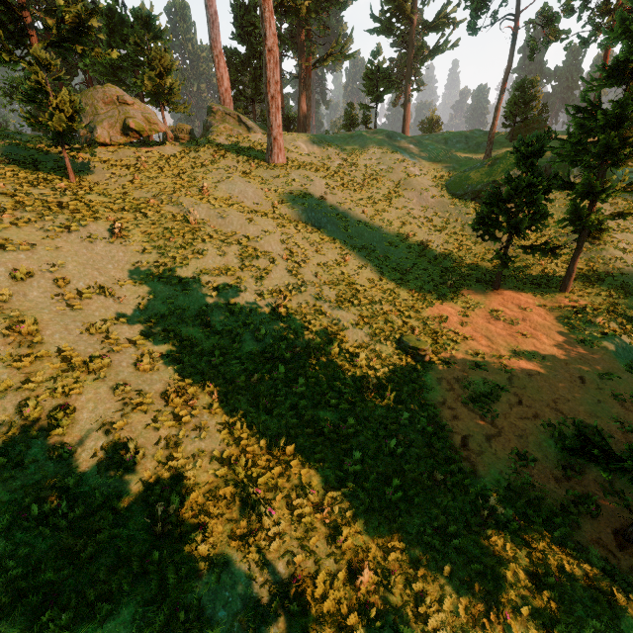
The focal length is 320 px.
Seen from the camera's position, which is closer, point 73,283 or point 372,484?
point 372,484

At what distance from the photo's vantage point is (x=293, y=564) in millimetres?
6805

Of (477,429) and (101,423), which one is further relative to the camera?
(477,429)

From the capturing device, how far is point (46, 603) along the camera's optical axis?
5.28 metres

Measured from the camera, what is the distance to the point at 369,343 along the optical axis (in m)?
15.0

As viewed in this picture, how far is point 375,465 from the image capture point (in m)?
9.42

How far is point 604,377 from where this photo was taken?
13.6 meters

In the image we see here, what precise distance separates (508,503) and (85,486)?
10833 millimetres

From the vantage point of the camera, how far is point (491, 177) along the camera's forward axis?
27062 millimetres

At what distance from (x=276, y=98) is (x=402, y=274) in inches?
679

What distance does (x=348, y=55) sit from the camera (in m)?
41.8

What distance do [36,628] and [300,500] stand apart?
5080 millimetres

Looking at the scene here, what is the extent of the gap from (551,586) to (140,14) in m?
46.8

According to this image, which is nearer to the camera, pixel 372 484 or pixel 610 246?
pixel 372 484

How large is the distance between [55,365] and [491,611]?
40.1 feet

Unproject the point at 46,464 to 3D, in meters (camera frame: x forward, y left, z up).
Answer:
(7.08, 6.03, -3.31)

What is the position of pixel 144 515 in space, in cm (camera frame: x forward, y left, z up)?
(680, 369, -428)

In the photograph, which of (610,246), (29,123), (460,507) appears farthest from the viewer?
(610,246)

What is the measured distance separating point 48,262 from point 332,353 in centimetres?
1143

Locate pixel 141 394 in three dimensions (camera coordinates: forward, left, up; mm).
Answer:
(9242, 5098, -2267)

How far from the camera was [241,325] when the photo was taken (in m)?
13.2

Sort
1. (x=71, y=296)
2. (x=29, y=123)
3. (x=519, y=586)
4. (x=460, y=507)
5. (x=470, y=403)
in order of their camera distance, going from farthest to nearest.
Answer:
(x=29, y=123) > (x=470, y=403) > (x=71, y=296) > (x=460, y=507) > (x=519, y=586)

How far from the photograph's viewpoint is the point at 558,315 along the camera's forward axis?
57.5 ft
